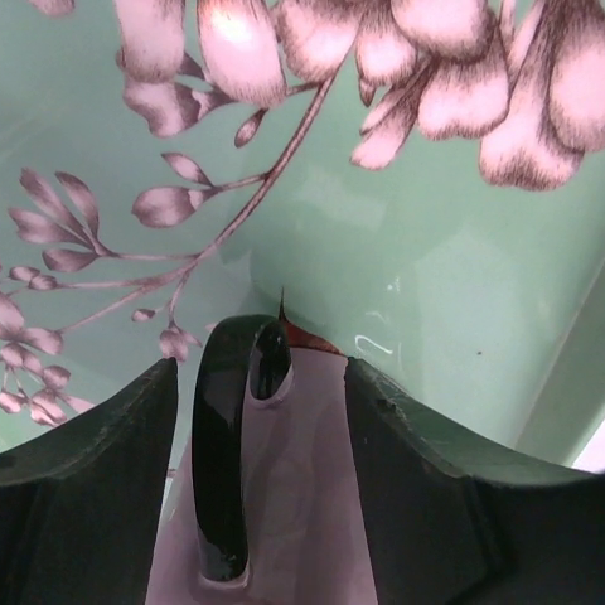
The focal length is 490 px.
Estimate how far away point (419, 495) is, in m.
0.075
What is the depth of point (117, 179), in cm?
14.0
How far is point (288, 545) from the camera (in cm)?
11.0
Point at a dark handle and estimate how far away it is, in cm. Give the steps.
Location: (247, 347)
Opposite edges: (200, 569), (256, 315)
Size in pixels = sqrt((256 - 200)**2 + (569 - 315)**2) = 260 px
Physical size ~ 5.7 cm
Depth = focal length * physical size / size in pixels = 490 * 5.7 / 260 = 10.7 cm
